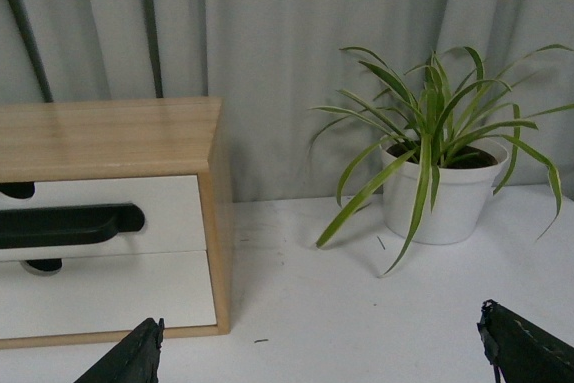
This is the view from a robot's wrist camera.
How much reach is still needed along the approach axis to get level with the handle near [44, 227]?
(A) 0.387 m (B) 0.224 m
B
Based on this wrist cam shot, is the handle near [44, 227] left of where the TCP is now?
(A) Yes (B) No
A
